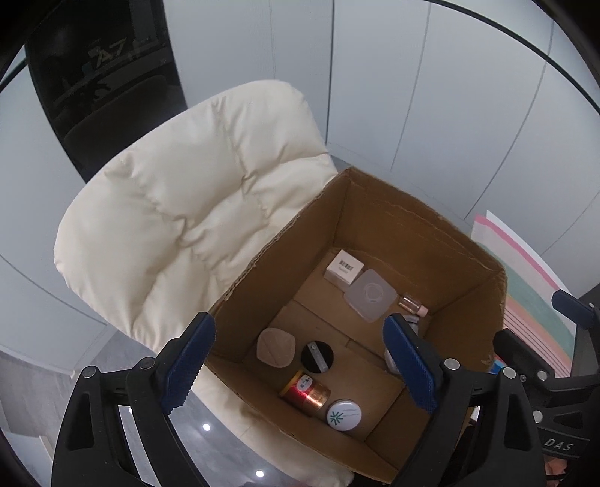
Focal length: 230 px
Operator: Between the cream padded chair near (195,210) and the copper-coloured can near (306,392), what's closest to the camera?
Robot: The copper-coloured can
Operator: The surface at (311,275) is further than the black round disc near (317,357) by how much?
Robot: Approximately 9.8 cm
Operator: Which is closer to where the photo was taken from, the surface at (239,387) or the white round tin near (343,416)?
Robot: The surface at (239,387)
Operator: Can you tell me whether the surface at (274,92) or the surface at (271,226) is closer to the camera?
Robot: The surface at (274,92)
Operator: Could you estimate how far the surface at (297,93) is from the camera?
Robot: Approximately 35.7 cm
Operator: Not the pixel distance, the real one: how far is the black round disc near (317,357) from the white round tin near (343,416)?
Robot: Approximately 11.3 cm
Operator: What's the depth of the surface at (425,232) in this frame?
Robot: Approximately 29.3 cm
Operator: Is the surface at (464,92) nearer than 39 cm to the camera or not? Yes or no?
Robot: No
